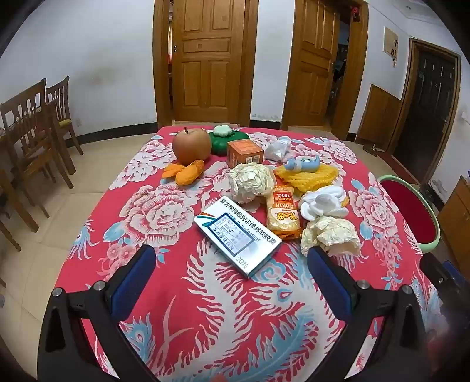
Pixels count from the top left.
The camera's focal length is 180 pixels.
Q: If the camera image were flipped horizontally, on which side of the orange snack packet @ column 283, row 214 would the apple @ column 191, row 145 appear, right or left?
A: right
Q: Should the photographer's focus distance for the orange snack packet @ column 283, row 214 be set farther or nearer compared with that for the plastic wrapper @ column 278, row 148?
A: nearer
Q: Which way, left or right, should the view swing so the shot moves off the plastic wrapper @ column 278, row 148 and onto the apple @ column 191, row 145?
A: left
